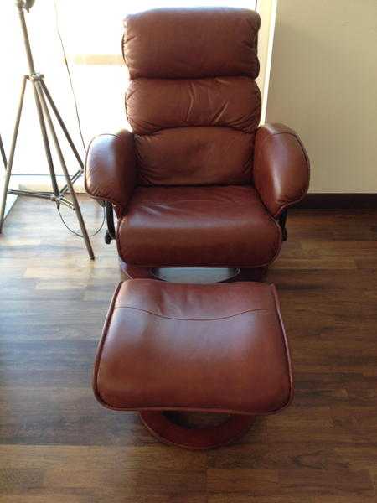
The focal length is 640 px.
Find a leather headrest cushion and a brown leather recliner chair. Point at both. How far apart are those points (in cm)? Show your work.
Leather headrest cushion: pixel (192, 43), depth: about 237.0 cm
Brown leather recliner chair: pixel (196, 147), depth: about 250.9 cm
Offset in the image plane: about 36.4 cm
Depth offset = 250.9 - 237.0 = 13.9 cm
Total distance = sqrt(offset in the image plane^2 + depth offset^2) = sqrt(36.4^2 + 13.9^2) = 39.0 cm
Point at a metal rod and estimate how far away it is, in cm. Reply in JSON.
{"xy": [64, 168], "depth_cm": 249.7}
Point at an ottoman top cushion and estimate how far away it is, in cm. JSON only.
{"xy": [194, 348], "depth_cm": 184.3}
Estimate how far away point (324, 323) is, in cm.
234.1
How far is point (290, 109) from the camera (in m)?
2.705
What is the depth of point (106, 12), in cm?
260.4
